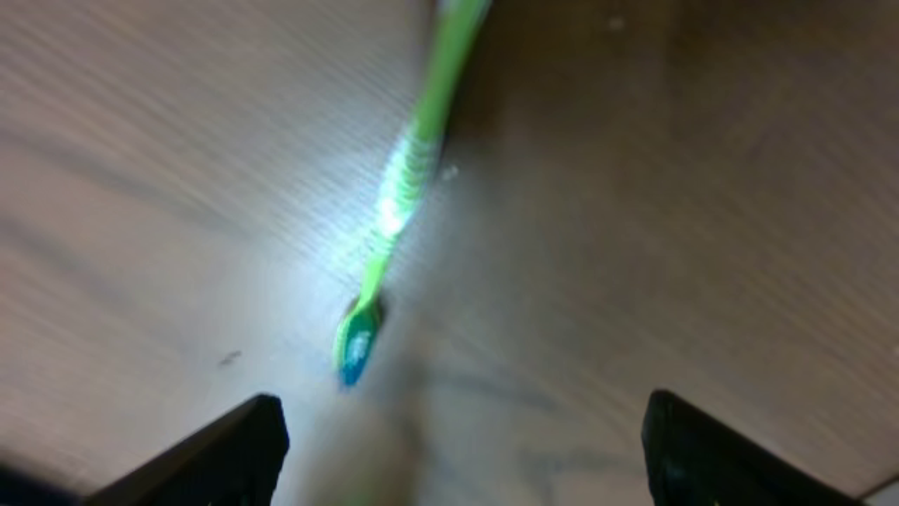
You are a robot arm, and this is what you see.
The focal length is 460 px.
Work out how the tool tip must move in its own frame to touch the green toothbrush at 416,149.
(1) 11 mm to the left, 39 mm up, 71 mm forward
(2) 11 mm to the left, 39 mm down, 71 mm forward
1

